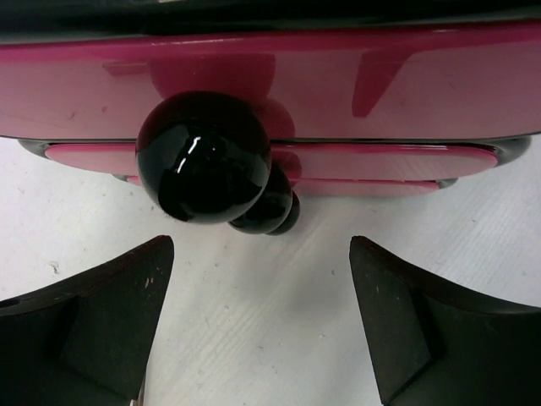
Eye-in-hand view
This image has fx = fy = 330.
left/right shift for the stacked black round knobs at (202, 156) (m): left 0.009
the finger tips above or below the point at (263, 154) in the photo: below
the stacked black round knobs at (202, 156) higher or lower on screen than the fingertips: higher
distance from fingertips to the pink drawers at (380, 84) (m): 0.097
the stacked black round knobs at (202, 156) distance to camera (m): 0.068
